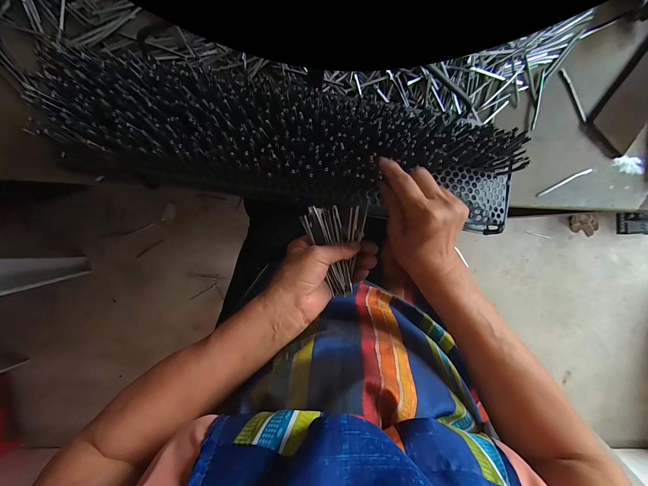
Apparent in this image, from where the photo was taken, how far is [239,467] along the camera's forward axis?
0.555 feet

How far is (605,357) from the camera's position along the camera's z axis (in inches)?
40.25

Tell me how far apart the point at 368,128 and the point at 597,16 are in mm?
510

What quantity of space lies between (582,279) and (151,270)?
1516mm

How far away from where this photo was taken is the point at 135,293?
901 mm

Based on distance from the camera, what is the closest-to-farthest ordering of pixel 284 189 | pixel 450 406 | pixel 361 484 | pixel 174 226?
pixel 361 484 < pixel 450 406 < pixel 284 189 < pixel 174 226

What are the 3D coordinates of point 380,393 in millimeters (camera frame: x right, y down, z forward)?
(49, 130, 238)

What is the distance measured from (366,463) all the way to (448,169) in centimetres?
34.8

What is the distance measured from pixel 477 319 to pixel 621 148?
1.529ft

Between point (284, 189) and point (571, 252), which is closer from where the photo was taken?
point (284, 189)

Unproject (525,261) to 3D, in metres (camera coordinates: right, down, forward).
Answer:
(0.727, 0.068, 0.995)

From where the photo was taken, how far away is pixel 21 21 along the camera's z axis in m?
0.408

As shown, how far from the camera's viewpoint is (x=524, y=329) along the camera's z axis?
101.3 centimetres

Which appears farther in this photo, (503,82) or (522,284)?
(522,284)

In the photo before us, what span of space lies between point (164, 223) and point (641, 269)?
1724 millimetres

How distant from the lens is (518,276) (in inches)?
39.32

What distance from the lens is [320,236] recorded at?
0.327 metres

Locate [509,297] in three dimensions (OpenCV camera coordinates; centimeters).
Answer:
(67.7, 19.8, 100.4)

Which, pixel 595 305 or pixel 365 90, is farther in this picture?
pixel 595 305

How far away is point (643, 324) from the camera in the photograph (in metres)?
1.052

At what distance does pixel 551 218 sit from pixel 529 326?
1.343 ft

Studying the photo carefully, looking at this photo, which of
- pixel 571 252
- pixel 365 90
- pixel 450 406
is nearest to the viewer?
pixel 450 406

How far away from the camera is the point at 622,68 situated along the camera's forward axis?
1.560 ft
